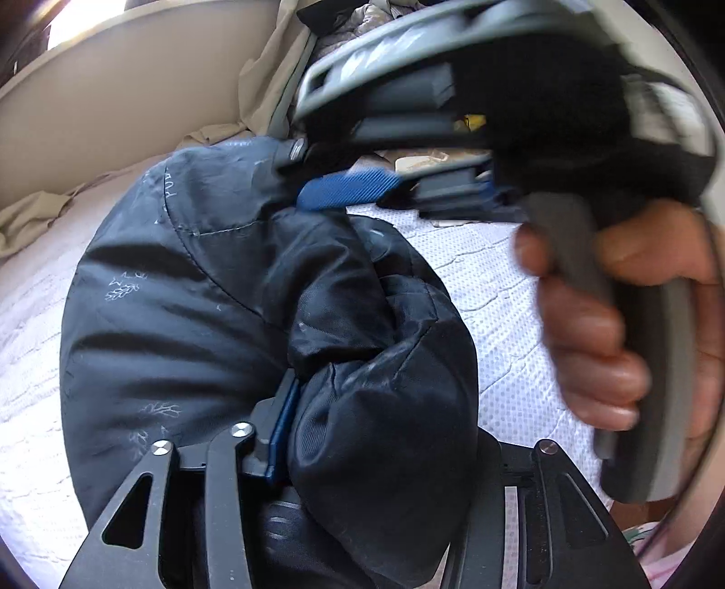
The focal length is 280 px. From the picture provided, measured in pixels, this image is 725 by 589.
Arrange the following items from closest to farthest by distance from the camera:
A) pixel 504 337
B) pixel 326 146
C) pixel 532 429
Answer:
1. pixel 326 146
2. pixel 532 429
3. pixel 504 337

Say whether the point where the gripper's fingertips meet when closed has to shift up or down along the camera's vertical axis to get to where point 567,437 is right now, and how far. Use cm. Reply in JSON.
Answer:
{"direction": "down", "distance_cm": 8.5}

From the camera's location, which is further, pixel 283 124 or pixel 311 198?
pixel 283 124

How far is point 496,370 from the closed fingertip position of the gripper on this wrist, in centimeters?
16.4

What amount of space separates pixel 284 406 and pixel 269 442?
1.7 centimetres

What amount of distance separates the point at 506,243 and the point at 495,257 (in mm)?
59

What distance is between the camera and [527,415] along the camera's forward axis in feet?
0.646

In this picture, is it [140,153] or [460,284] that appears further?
[140,153]

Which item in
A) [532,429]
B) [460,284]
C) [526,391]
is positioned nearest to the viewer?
[532,429]

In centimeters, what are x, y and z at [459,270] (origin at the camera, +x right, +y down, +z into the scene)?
(13.0, -4.6, 32.7)

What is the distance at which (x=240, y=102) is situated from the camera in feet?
2.031

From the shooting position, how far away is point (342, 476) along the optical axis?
6.2 cm

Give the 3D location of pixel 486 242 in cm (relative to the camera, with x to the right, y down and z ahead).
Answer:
(20.0, -10.0, 38.1)

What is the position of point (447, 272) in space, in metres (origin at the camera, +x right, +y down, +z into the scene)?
(0.112, -0.043, 0.321)

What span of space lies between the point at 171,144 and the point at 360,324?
3.024 feet

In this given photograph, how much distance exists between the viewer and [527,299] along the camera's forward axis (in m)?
0.299

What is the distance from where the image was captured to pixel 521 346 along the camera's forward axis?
24.8 cm

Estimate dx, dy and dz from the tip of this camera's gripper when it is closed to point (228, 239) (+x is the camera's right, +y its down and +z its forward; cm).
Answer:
(-6.5, -7.0, 0.2)

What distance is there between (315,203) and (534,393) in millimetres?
240

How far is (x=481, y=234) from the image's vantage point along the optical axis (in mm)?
396

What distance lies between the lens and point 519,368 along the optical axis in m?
0.228

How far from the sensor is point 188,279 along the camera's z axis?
0.131m

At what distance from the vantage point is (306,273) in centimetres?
11.6

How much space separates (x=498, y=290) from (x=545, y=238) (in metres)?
0.277

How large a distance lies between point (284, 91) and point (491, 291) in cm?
67.7

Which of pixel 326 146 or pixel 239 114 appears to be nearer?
pixel 326 146

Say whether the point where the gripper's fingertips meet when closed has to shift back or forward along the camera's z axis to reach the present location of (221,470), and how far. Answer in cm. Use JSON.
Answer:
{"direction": "back", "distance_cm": 7.4}
